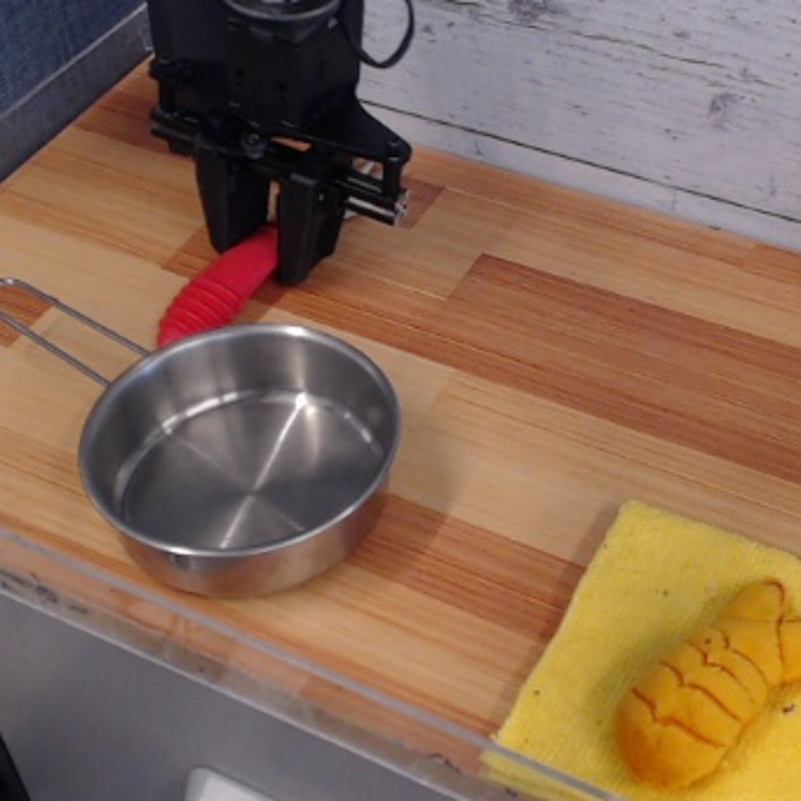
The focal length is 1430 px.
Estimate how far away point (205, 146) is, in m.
0.50
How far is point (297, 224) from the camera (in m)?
0.50
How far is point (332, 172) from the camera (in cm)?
49.2
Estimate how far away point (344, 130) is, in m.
0.49
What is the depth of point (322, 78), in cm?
48.5
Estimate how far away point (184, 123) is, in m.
0.52
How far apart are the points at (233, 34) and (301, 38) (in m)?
0.03
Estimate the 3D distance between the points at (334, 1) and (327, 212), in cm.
7.5
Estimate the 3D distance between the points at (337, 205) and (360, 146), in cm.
2.8
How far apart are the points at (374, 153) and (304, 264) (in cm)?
5.4
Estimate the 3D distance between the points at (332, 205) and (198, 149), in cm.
5.1
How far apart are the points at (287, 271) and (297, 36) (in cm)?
9.1
